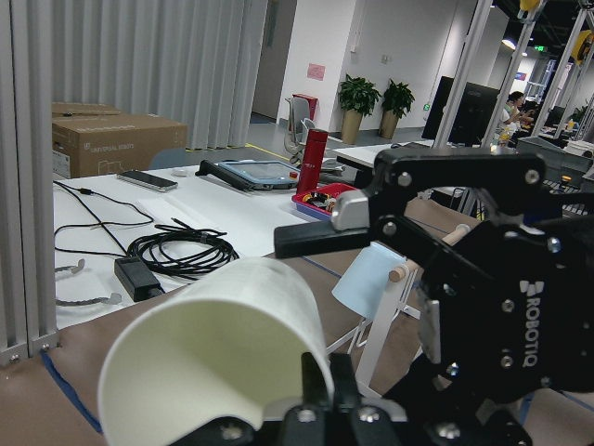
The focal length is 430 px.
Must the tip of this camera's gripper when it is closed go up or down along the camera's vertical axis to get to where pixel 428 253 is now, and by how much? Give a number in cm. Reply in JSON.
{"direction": "up", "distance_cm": 4.6}

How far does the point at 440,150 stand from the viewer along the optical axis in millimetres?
175

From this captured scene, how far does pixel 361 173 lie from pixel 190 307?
2078 mm

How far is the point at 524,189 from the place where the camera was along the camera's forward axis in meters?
0.166

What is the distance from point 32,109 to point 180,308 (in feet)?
0.994

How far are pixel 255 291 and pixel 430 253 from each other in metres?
0.070

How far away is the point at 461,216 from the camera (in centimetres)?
129.8

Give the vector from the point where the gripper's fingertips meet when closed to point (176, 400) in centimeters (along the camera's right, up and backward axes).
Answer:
(-6.0, -1.1, -0.8)

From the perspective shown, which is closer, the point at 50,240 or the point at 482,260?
the point at 482,260

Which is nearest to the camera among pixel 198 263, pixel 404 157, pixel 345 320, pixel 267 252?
pixel 404 157

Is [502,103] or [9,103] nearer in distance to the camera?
[9,103]

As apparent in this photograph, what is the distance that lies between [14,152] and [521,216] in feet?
1.330

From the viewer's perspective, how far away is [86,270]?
790 millimetres

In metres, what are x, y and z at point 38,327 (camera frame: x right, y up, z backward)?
(-0.282, -0.111, -0.465)

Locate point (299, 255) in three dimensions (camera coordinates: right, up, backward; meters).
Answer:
(0.000, -0.012, -0.166)

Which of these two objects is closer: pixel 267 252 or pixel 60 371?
pixel 60 371

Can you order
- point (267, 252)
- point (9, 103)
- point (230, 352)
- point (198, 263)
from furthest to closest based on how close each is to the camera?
point (267, 252)
point (198, 263)
point (9, 103)
point (230, 352)

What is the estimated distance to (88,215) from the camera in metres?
1.003

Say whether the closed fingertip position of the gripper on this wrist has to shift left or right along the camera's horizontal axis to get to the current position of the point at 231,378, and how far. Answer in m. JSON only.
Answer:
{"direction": "left", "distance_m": 0.043}

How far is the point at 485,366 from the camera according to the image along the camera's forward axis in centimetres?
17.9

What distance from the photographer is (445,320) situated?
175 mm

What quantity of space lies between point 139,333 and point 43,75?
32.8 centimetres

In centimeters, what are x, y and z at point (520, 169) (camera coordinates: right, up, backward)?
(8.4, 2.1, -16.3)

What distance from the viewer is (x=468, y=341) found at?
0.580 ft

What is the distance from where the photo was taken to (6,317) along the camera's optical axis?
0.432m

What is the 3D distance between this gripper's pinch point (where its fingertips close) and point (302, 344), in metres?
0.044

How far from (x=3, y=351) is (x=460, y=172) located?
1.591 feet
